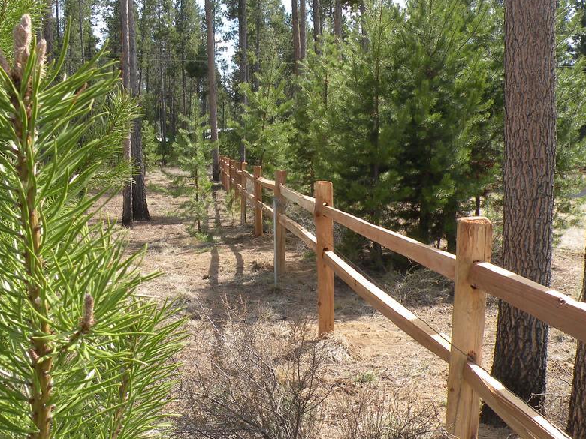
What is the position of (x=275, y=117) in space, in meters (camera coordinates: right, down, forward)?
(-0.49, -2.86, 15.99)

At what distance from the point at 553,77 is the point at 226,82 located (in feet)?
145

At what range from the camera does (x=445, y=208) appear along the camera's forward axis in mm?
7683

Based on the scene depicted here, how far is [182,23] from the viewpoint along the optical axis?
41.0 m

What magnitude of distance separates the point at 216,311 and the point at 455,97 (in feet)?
13.5

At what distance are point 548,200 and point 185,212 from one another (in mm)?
10628

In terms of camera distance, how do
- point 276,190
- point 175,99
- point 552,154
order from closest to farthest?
point 552,154 < point 276,190 < point 175,99

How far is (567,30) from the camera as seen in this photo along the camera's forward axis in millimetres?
7694

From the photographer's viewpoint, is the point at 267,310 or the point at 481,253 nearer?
the point at 481,253

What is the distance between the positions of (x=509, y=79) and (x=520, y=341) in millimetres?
1769

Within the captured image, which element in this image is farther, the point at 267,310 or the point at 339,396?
the point at 267,310

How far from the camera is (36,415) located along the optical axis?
1.96 ft

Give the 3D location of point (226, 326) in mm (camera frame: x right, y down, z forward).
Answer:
(-459, 745, 3896)

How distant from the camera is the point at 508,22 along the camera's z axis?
382 centimetres

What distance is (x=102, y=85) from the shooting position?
57cm

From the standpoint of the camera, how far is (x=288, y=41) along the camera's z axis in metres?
38.6

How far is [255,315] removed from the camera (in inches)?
240

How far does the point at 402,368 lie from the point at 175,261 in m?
5.42

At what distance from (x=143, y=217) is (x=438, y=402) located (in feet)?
35.7

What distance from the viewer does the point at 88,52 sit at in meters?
44.6

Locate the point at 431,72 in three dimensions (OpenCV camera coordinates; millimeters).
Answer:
(1841, -1948, 7517)

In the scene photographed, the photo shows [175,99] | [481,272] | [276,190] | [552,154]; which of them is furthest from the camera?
[175,99]
